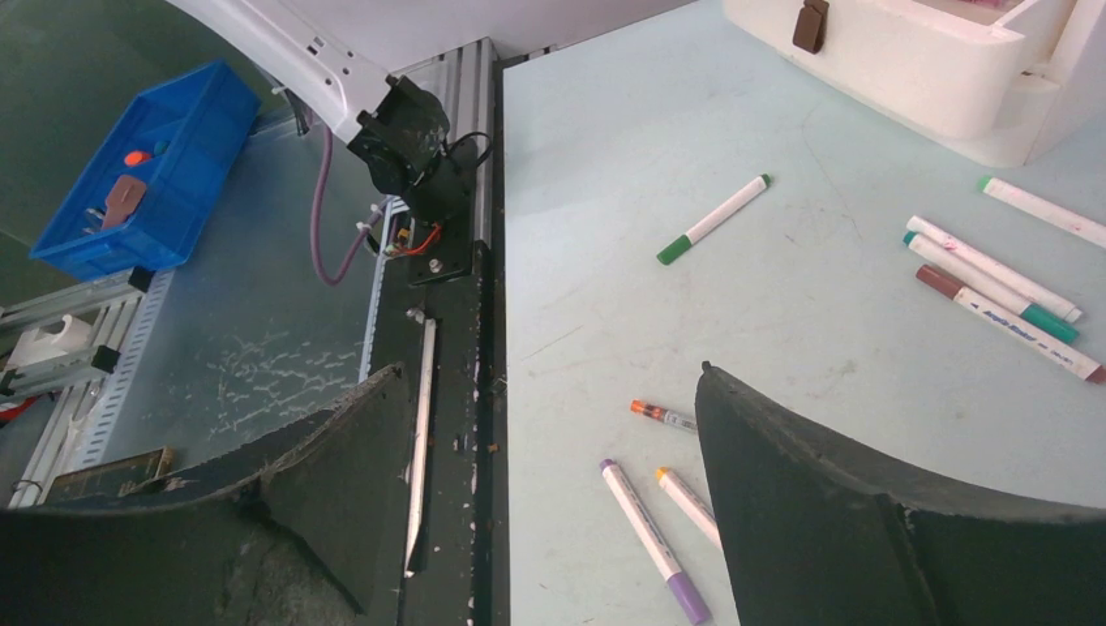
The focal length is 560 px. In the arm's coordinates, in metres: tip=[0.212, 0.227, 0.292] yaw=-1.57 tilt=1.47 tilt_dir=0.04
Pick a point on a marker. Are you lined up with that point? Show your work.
Marker: pixel (762, 181)
Where the gripper would land if it went straight down: (689, 555)
Error right in the picture ≈ 0.103 m
Error up in the picture ≈ 0.302 m
Picture right, in the arm's axes = (cos(yaw), sin(yaw)) = (cos(-1.57), sin(-1.57)) = (0.001, -1.000)
Picture up, in the arm's axes = (-sin(yaw), cos(yaw)) = (1.000, 0.001)
Move = error right × picture right + error up × picture up = 0.103 × (0.001, -1.000) + 0.302 × (1.000, 0.001) = (0.302, -0.103) m
Target = tip + move = (0.212, 0.227) + (0.302, -0.103) = (0.514, 0.124) m
Distance to move = √(0.302² + (-0.103)²) = 0.319 m
Lined up (within 0.02 m)? 0.319 ≥ 0.02, so no
